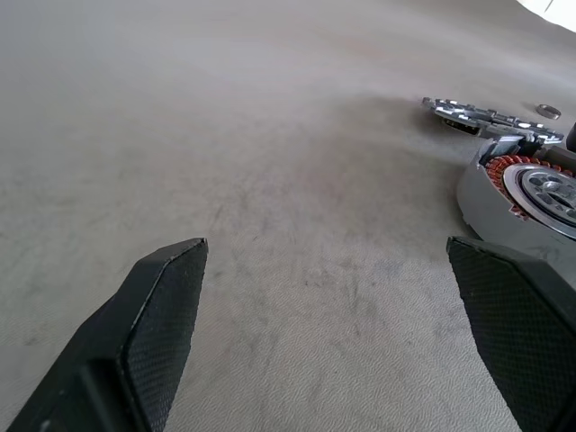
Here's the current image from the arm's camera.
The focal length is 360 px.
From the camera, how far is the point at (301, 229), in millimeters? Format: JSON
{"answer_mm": 158}
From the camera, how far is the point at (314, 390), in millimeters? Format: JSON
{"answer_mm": 109}
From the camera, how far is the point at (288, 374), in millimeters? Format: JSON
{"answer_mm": 111}
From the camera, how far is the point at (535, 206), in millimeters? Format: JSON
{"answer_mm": 164}
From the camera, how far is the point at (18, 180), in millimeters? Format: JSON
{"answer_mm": 150}
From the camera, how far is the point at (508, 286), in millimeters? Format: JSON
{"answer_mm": 72}
